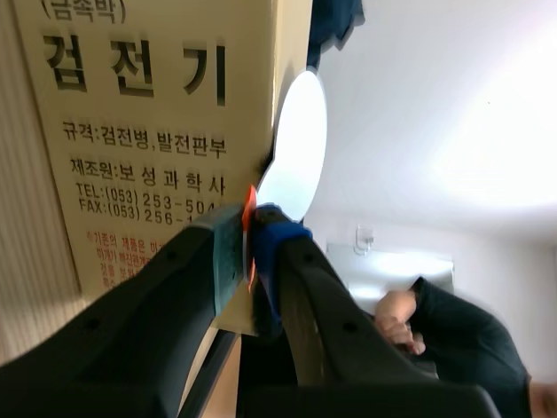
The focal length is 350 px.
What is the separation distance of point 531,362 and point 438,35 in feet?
6.78

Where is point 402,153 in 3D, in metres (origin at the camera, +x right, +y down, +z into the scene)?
(0.602, -0.268, 1.677)

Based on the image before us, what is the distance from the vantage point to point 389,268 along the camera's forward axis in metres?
2.49

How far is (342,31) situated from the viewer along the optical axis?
0.54 meters

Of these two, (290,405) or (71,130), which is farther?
(71,130)

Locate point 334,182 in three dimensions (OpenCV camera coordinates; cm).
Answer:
(33.9, -16.0, 208.9)

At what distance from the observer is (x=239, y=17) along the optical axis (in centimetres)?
11.5

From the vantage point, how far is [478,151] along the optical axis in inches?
60.38

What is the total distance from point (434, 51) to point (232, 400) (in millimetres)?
1159

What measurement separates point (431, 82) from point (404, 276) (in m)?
1.60

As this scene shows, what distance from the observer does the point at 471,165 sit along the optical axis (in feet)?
5.39

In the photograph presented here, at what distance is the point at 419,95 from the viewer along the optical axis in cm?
130.6

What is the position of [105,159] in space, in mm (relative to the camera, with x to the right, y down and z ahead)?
(-75, -21, 150)

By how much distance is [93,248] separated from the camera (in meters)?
0.17

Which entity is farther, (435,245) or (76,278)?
(435,245)

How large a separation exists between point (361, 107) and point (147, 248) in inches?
55.24

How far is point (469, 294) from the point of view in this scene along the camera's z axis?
7.427ft

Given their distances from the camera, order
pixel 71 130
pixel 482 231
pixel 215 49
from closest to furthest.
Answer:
pixel 215 49 < pixel 71 130 < pixel 482 231

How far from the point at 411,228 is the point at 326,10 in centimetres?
220.5

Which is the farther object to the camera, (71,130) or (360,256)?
(360,256)

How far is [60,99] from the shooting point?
0.14 metres

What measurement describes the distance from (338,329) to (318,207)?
2.42 meters

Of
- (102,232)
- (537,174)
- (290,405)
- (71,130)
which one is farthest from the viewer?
(537,174)
